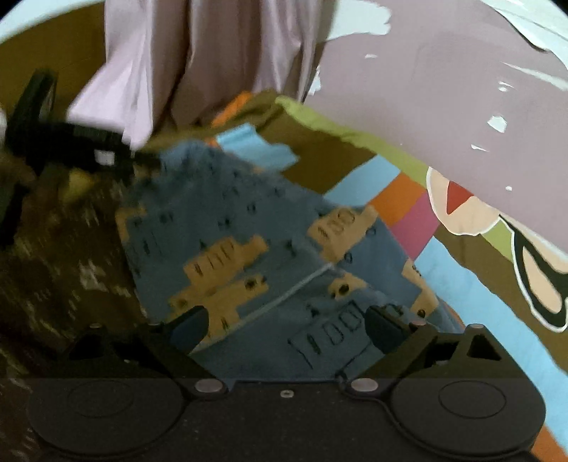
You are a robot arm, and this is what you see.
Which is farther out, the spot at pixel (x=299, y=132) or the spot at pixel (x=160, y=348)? the spot at pixel (x=299, y=132)
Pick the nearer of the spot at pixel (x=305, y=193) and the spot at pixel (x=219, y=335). the spot at pixel (x=219, y=335)
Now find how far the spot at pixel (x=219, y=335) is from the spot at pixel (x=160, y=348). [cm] 9.5 centimetres
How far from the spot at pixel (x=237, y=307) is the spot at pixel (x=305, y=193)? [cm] 13.6 centimetres
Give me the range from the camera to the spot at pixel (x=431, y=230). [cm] 24.3 centimetres
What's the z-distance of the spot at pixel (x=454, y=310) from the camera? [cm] 17.9 centimetres
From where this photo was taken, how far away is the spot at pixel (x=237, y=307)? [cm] 17.3 centimetres
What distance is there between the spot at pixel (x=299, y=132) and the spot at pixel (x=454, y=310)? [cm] 31.4 centimetres
